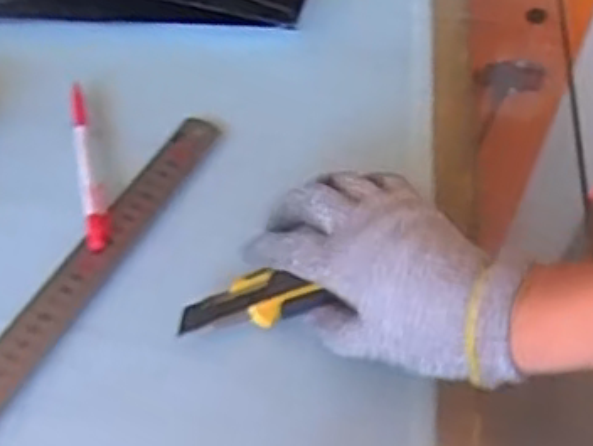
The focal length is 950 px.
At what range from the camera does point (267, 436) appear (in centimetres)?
50.8

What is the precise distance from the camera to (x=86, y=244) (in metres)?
0.56

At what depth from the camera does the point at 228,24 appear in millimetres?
670

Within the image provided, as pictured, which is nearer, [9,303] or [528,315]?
[528,315]

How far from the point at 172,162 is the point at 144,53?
94 mm

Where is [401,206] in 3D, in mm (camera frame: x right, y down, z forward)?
(54, -9, 493)

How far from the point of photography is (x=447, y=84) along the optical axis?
0.66 metres

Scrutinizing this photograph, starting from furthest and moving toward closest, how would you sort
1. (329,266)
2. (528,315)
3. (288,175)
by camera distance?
(288,175) > (329,266) > (528,315)

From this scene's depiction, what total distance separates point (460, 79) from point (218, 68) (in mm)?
168

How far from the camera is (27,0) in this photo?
681mm

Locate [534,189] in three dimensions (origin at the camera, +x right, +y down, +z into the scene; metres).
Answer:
(0.207, -0.029, 0.836)

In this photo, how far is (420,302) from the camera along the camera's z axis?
457 mm

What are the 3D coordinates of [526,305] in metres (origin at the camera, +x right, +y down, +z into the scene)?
(0.105, 0.038, 0.440)

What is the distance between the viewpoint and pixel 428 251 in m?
0.47

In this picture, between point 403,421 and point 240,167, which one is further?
point 240,167

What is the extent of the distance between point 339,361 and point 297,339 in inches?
1.03

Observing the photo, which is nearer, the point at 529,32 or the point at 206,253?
the point at 206,253

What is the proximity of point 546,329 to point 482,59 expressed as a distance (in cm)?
57.0

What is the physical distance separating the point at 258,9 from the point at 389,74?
0.340 feet

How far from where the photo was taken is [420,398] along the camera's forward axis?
51.0cm

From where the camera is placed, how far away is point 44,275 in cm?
57.5

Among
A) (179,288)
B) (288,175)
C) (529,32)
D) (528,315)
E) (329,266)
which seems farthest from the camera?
(529,32)

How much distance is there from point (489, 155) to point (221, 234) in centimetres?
56.3
